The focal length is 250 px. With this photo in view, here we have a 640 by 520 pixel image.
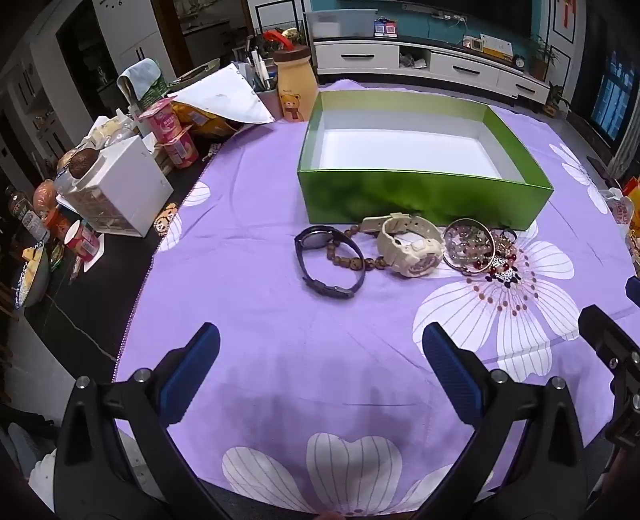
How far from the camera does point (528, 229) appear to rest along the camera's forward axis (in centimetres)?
23.0

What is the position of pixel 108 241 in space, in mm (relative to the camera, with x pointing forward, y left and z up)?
(307, 366, 21)

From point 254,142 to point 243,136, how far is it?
41 millimetres

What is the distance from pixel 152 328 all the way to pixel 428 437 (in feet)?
0.946

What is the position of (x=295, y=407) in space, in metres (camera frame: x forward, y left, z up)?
(0.169, 0.020, -0.123)

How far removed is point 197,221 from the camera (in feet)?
0.950

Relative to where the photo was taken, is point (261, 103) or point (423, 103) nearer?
point (423, 103)

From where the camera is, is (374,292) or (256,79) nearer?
(374,292)

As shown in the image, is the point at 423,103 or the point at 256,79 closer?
the point at 423,103

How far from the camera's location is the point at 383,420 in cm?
15.6

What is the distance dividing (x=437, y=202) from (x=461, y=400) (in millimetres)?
193

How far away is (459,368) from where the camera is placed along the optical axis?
0.071 m

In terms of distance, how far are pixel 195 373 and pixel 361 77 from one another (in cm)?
199.2

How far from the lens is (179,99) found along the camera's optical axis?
331mm

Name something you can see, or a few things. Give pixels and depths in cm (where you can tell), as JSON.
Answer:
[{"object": "cream watch", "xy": [412, 244]}, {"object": "bear-print bottle", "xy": [295, 85], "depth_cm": 34.1}, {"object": "green box", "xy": [420, 200], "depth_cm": 21.7}, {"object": "white drawer box", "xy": [120, 196], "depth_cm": 24.0}, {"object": "brown bead bracelet", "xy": [351, 260]}, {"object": "dark watch", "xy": [328, 260], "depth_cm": 23.9}]

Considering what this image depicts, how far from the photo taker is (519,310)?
0.182 m

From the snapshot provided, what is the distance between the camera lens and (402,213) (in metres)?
0.235

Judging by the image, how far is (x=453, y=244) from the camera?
23.0 centimetres
